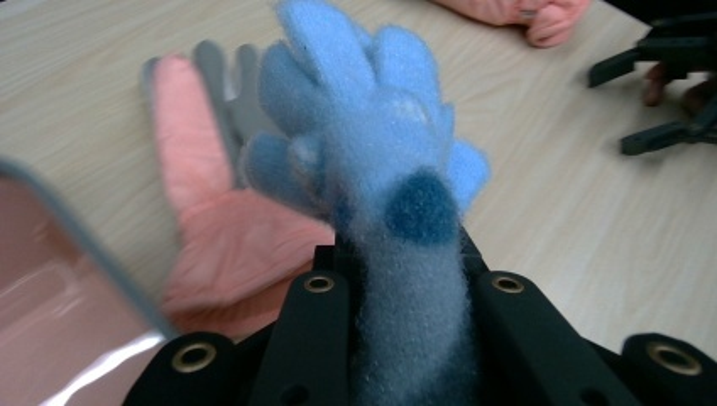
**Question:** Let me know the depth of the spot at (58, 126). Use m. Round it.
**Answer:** Somewhere near 0.26 m.

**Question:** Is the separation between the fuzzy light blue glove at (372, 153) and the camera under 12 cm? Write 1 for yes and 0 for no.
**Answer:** 1

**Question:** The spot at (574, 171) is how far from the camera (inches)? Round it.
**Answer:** That's 12 in.

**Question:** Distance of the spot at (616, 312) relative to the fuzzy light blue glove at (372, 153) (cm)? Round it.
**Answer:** I get 25 cm.

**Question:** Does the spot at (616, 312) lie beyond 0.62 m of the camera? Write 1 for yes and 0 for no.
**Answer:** 0

